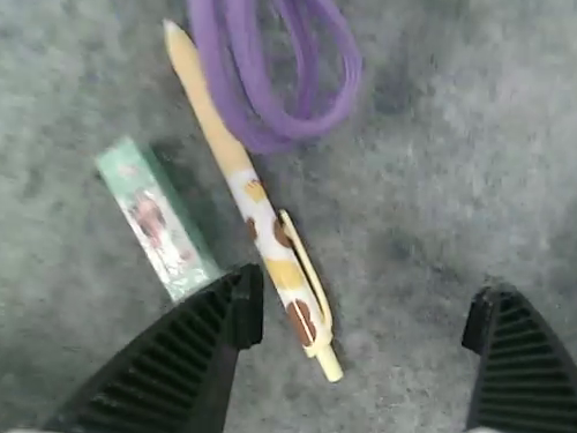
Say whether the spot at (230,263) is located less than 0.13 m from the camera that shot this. nope
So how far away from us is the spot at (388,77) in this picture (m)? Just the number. 0.192
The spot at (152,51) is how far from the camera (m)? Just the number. 0.215
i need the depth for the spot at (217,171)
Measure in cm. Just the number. 20.1
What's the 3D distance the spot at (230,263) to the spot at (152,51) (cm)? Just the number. 9.4
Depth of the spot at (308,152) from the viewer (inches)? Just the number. 7.6
